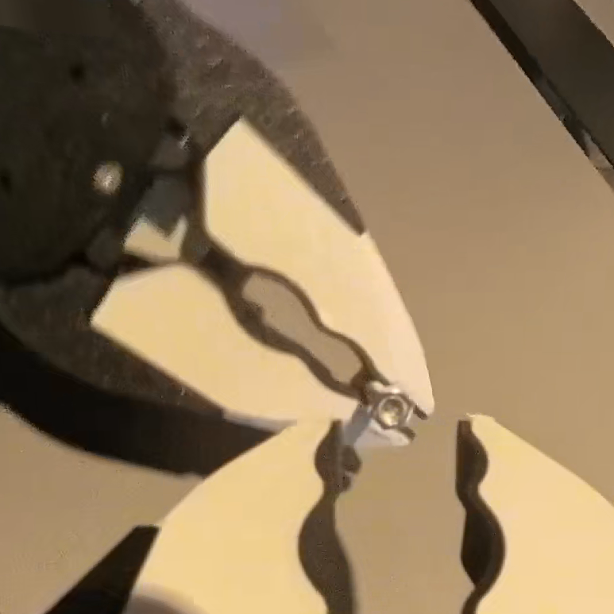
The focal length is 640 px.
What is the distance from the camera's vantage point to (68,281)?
177 mm

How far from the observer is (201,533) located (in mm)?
88

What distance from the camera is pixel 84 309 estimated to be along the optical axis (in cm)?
17.7

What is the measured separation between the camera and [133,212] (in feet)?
0.604

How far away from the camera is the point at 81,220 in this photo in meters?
0.173

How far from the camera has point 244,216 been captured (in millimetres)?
177
